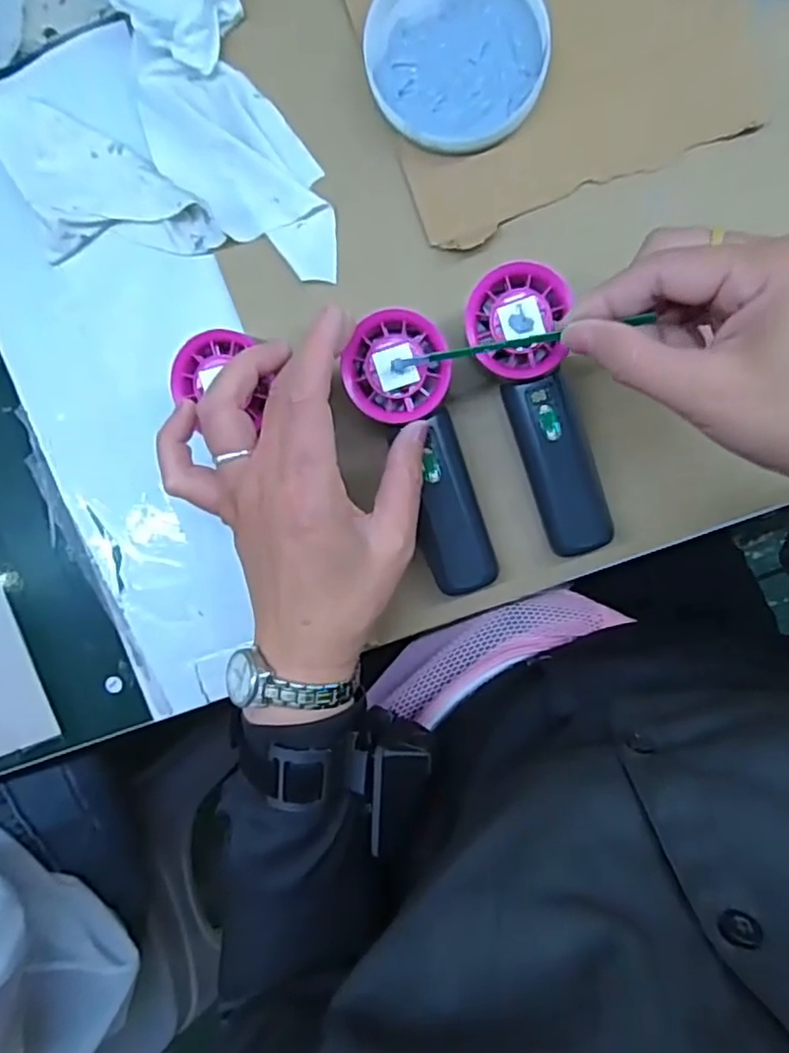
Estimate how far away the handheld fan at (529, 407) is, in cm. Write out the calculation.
Edge pixels: (509, 262), (561, 556)
Physical span ≈ 16.5 cm
Span in pixels = √((561 - 509)² + (556 - 262)²) = 299 px
Focal length ≈ 650 px
Depth = focal length × physical span / span in pixels = 650 × 16.5 / 299 = 35.9 cm
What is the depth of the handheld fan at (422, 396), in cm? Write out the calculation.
Edge pixels: (381, 310), (449, 596)
Physical span ≈ 16.1 cm
Span in pixels = √((449 - 381)² + (596 - 310)²) = 294 px
Depth = focal length × physical span / span in pixels = 650 × 16.1 / 294 = 35.6 cm
